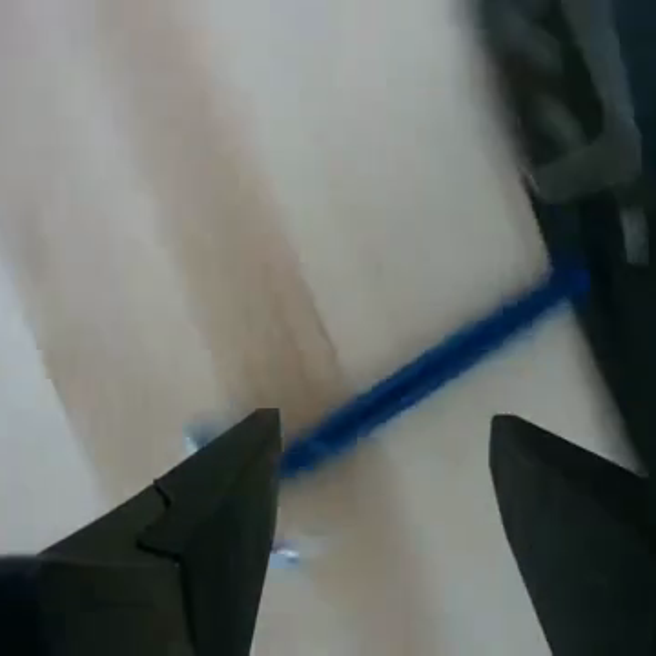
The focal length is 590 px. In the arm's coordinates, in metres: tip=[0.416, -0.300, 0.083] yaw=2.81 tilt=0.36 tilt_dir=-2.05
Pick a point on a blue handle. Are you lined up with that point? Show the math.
Blue handle: at (438, 372)
Spot straight below the gripper: (360, 405)
Error right in the picture ~ 0.021 m
Error up in the picture ~ 0.008 m
Picture right, in the arm's axes = (cos(yaw), sin(yaw)) = (cos(2.81), sin(2.81)) = (-0.946, 0.326)
Picture up, in the arm's axes = (-sin(yaw), cos(yaw)) = (-0.326, -0.946)
Move = error right * picture right + error up * picture up = 0.021 * (-0.946, 0.326) + 0.008 * (-0.326, -0.946) = (-0.022, -0.001) m
New position = tip + move = (0.416, -0.300) + (-0.022, -0.001) = (0.394, -0.301) m
Length of the move = sqrt((-0.022)**2 + (-0.001)**2) = 0.022 m
Lined up (within 0.02 m)? 0.022 >= 0.02, so no
